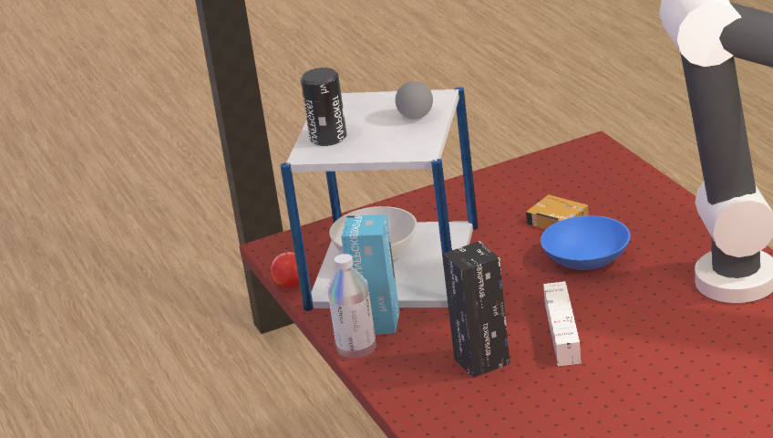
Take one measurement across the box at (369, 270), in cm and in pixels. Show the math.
True size ≈ 21.0 cm
Edge pixels: (362, 215), (378, 333)
Apparent size = √((378 - 362)² + (333 - 215)²) = 119 px
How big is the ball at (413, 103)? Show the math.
True size ≈ 6.5 cm
Edge pixels: (413, 81), (413, 119)
Apparent size = 119 - 81 = 38 px
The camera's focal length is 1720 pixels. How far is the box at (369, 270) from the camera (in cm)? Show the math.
Depth = focal length · true size / apparent size = 1720 · 21.0 / 119 = 303.5 cm
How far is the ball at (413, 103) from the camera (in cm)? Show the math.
Depth = focal length · true size / apparent size = 1720 · 6.5 / 38 = 294.2 cm
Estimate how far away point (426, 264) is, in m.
3.120
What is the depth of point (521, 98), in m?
5.739
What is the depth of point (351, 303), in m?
2.848
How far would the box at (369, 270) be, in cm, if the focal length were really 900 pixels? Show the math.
Depth = focal length · true size / apparent size = 900 · 21.0 / 119 = 158.8 cm
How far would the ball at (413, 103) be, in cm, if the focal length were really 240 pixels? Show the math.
Depth = focal length · true size / apparent size = 240 · 6.5 / 38 = 41.1 cm
